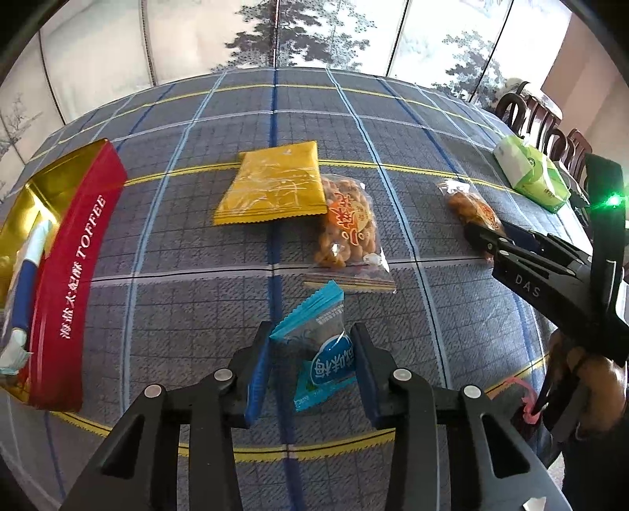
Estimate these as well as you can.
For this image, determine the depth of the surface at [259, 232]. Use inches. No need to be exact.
6 inches
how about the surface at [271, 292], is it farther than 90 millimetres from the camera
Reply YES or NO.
YES
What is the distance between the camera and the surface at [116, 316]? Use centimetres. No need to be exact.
12 centimetres
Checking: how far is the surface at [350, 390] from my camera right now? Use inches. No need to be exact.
5 inches
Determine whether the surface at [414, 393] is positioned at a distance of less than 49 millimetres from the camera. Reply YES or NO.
NO
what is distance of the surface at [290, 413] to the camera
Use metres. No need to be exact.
0.11 metres
